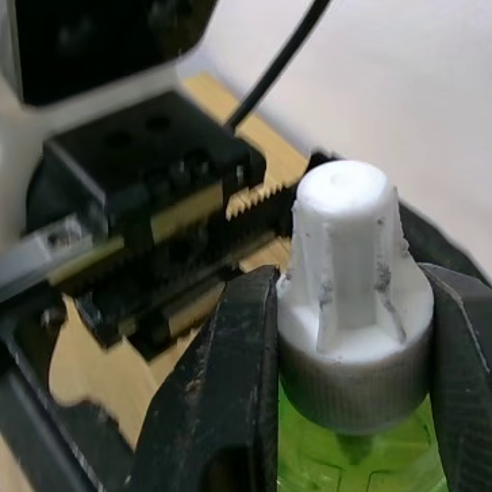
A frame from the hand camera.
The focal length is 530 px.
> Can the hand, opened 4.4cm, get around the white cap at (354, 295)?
Yep.
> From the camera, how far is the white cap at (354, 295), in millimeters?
Approximately 76mm.
